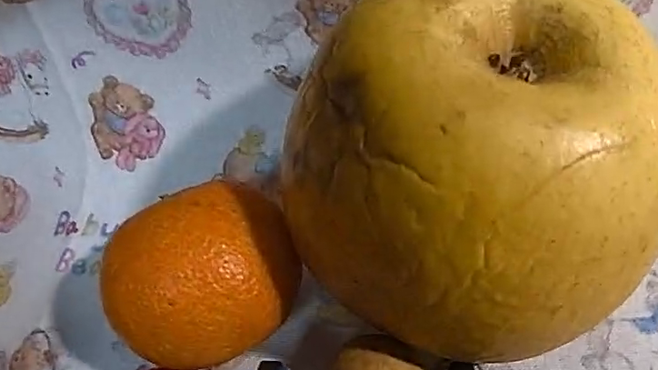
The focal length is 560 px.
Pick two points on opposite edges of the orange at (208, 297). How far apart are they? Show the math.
True size ~ 3.9 cm
Edge pixels: (165, 198), (234, 357)
Size in the image = sqrt((234 - 165)**2 + (357 - 198)**2) = 173 px
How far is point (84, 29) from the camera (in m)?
0.153
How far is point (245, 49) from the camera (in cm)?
15.8
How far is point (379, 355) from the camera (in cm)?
11.7
